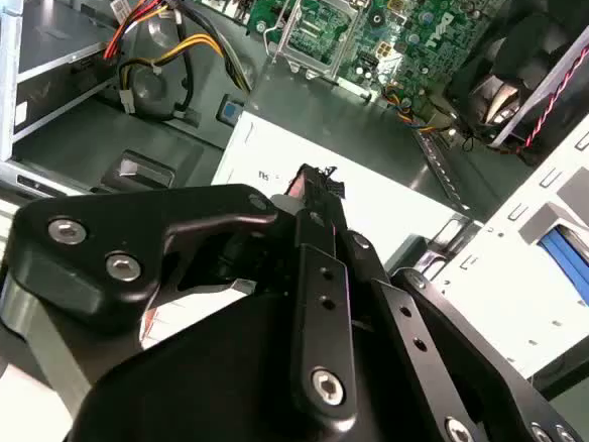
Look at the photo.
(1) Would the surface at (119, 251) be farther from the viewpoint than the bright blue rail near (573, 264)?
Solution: No
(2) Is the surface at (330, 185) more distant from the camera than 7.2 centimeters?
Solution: Yes
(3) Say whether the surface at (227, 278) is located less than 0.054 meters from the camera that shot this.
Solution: No
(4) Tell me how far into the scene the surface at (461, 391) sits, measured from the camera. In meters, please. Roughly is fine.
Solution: 0.10 meters
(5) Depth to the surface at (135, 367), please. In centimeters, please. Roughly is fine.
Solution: 6 centimeters
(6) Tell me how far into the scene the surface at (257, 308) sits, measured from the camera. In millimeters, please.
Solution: 85 millimeters
